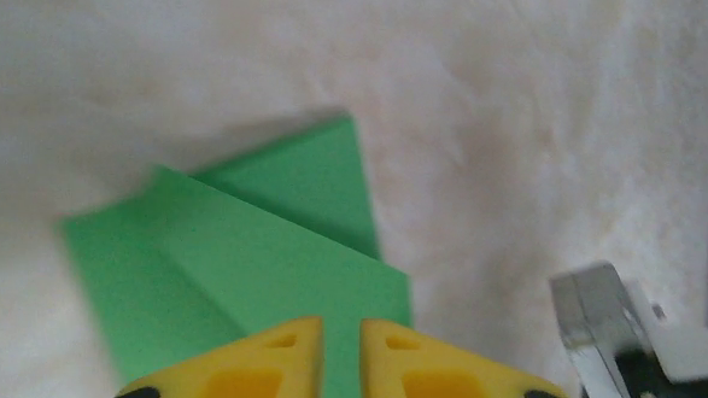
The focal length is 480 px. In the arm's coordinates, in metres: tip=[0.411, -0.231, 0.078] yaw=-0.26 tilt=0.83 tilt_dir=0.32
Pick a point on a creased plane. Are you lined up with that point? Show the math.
Creased plane: at (263, 261)
Going straight down, the gripper lands at: (208, 280)
Error right in the image ≈ 0.019 m
Error up in the image ≈ 0.004 m
Image right, in the arm's axes = (cos(yaw), sin(yaw)) = (cos(-0.26), sin(-0.26)) = (0.966, -0.257)
Image up, in the arm's axes = (-sin(yaw), cos(yaw)) = (0.257, 0.966)
Move = error right * image right + error up * image up = 0.019 * (0.966, -0.257) + 0.004 * (0.257, 0.966) = (0.019, -0.001) m
Target = tip + move = (0.411, -0.231) + (0.019, -0.001) = (0.430, -0.232) m
Length of the move = sqrt(0.019^2 + (-0.001)^2) = 0.019 m
Lined up (within 0.02 m)? 0.019 < 0.02, so yes
